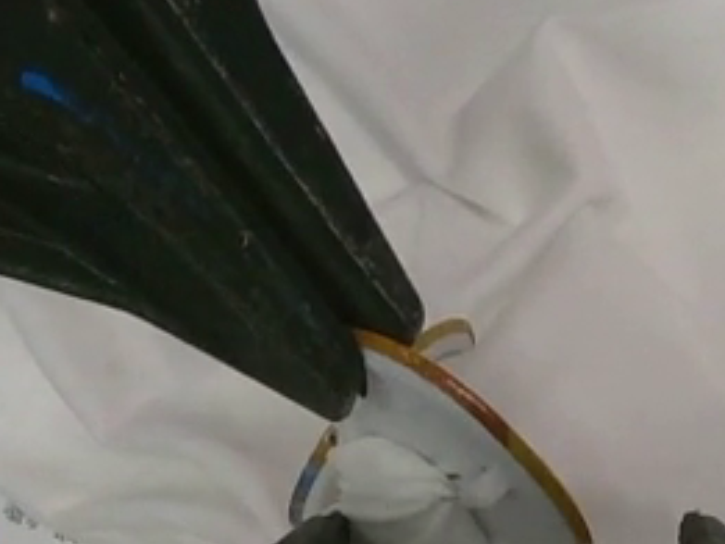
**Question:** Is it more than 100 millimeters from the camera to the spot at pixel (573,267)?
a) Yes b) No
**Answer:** a) Yes

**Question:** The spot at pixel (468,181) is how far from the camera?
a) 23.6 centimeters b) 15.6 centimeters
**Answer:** a) 23.6 centimeters

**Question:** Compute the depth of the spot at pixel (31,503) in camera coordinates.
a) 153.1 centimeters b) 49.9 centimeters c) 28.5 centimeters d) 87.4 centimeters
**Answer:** c) 28.5 centimeters

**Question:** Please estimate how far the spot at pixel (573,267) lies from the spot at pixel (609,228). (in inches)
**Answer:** 0.4 inches.

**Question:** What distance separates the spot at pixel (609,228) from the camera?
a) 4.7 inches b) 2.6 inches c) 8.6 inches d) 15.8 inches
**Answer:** c) 8.6 inches

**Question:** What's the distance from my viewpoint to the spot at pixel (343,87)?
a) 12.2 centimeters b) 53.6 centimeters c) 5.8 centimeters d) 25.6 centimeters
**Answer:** d) 25.6 centimeters

